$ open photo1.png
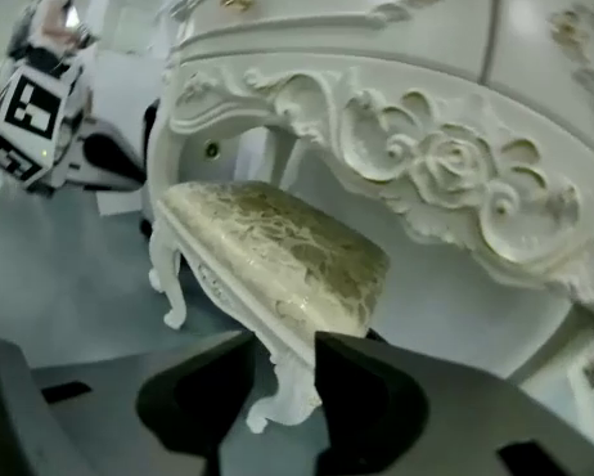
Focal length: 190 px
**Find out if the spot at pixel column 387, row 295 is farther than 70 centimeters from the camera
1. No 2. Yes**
1

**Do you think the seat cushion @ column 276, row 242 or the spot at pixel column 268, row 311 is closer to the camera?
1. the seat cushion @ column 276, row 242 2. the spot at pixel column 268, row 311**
2

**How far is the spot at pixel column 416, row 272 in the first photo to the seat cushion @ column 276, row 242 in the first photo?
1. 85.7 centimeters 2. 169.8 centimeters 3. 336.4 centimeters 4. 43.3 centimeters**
4

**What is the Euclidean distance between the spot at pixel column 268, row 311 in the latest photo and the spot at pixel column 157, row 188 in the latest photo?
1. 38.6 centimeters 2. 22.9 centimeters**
1

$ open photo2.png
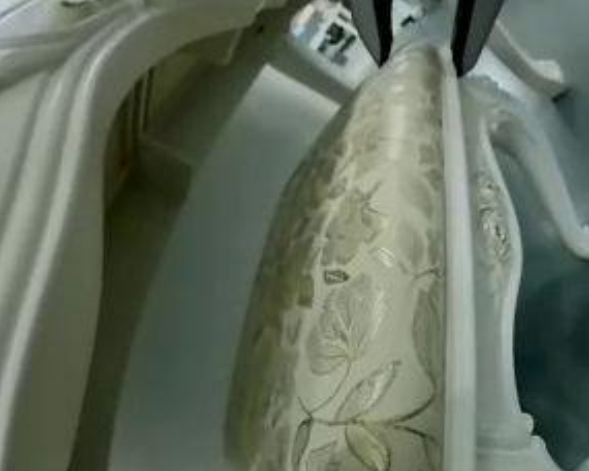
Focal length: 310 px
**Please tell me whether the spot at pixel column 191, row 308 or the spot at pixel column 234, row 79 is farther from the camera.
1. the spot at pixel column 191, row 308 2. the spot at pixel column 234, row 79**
2

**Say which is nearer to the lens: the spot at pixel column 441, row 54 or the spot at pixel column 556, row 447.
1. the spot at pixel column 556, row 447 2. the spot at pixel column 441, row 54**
2

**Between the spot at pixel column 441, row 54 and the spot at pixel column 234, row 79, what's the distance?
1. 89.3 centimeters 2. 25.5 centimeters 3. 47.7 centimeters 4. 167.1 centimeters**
3

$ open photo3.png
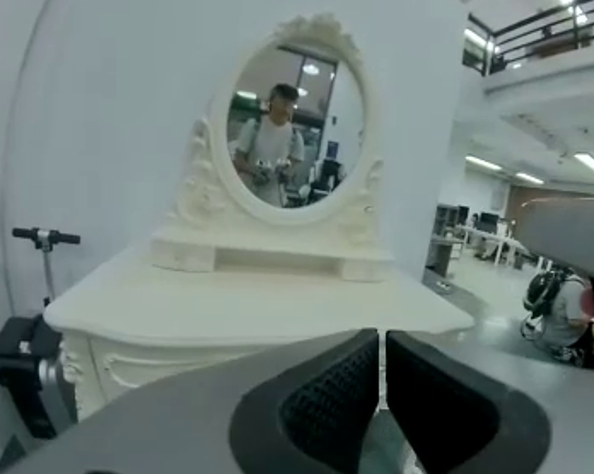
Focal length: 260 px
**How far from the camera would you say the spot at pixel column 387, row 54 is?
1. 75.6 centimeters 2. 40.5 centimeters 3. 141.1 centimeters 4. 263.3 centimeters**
1

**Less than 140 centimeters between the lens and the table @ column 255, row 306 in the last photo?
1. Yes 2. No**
1

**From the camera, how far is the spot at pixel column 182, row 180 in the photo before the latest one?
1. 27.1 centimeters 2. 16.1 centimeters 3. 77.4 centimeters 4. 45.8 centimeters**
4

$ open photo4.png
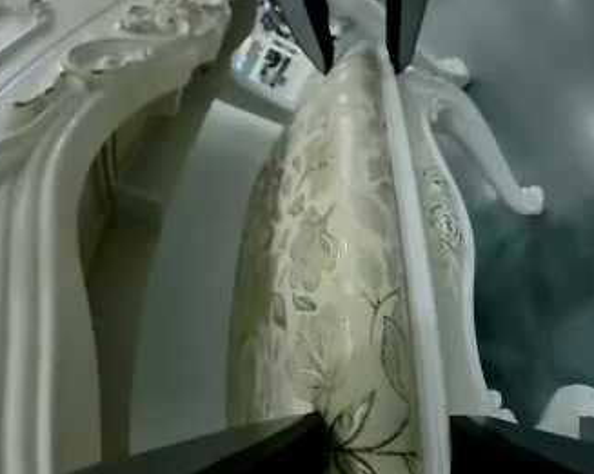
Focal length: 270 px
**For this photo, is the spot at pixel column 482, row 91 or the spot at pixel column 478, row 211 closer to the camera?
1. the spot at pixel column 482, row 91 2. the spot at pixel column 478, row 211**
2

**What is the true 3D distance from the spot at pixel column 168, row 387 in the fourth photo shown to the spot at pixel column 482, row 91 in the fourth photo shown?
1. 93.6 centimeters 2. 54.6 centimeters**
1

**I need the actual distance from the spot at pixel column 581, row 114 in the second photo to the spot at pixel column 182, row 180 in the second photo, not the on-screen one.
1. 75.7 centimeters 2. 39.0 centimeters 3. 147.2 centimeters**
1

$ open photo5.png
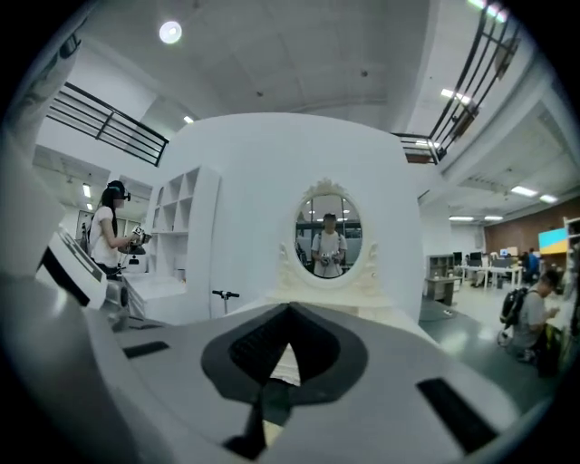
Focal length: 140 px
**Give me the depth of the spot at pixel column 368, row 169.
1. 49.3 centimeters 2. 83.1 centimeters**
2

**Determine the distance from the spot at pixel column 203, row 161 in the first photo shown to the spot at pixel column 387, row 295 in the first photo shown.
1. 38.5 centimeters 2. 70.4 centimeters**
2

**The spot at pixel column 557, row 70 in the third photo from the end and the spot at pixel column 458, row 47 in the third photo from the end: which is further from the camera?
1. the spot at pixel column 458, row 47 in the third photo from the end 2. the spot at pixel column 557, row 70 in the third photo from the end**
2

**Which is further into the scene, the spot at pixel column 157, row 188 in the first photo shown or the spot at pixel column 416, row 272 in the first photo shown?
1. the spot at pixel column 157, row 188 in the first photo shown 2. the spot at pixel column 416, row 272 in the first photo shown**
2

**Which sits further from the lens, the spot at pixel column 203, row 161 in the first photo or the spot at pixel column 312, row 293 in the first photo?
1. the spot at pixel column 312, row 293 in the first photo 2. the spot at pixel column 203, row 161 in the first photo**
2

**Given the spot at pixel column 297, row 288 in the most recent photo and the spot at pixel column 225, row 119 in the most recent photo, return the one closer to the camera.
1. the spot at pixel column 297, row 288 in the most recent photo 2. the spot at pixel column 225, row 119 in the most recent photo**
1

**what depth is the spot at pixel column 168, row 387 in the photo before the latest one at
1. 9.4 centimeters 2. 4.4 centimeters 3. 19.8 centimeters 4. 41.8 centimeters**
4

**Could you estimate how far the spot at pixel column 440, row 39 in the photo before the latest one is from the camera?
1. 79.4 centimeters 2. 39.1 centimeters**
1

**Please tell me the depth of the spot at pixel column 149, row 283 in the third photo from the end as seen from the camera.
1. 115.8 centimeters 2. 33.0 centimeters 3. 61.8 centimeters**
3

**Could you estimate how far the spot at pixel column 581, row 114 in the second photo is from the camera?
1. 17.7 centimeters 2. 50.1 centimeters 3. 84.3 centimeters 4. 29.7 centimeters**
2

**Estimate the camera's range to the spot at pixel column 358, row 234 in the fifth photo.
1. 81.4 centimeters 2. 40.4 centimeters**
1

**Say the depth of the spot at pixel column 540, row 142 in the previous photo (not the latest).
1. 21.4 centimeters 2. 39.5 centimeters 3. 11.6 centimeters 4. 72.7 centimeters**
2

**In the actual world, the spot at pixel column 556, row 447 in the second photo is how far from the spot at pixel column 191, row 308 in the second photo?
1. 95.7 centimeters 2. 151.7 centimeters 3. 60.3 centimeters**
3

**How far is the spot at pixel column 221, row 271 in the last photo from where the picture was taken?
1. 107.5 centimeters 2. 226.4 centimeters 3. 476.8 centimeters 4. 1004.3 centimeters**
1

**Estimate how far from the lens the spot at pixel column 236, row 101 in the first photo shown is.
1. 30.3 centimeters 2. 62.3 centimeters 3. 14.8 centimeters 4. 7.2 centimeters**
3

